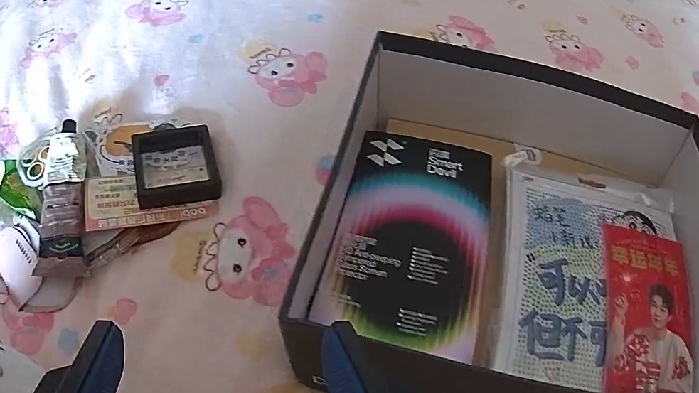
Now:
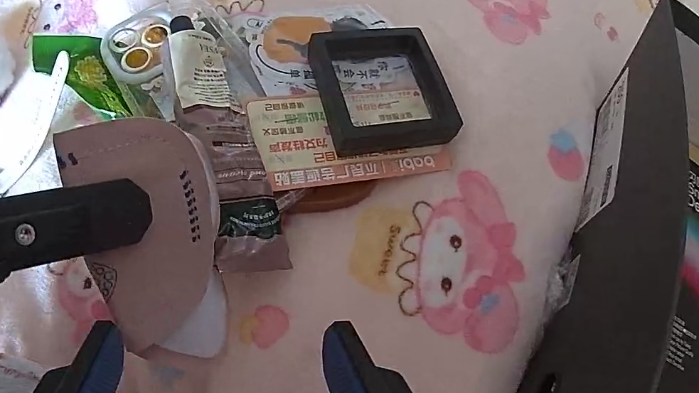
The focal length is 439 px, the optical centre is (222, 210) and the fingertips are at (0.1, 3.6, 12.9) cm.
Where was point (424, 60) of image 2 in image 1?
[206, 146]
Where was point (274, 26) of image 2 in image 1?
[115, 132]
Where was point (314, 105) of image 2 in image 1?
[130, 180]
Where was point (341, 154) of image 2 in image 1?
[142, 208]
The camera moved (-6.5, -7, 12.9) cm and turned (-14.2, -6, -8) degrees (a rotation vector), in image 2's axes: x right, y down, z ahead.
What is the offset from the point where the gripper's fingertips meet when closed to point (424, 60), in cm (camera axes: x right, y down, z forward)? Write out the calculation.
In image 1: (206, 146)
Lens distortion: too large to triangulate
Estimated depth ~ 21.8 cm
Right of the camera ~ 11.4 cm
Down from the camera ~ -8.5 cm
Offset = (right, down, depth) - fingertips = (11.4, -8.5, 21.8) - (0.1, 3.6, 12.9) = (11.3, -12.1, 8.9) cm
Between the fingers? no
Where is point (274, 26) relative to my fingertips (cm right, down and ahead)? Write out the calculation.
In image 1: (115, 132)
Lens distortion: too large to triangulate
Estimated depth ~ 24.8 cm
Right of the camera ~ 3.2 cm
Down from the camera ~ -11.2 cm
Offset = (right, down, depth) - fingertips = (3.2, -11.2, 24.8) - (0.1, 3.6, 12.9) = (3.1, -14.8, 11.9) cm
Between the fingers? no
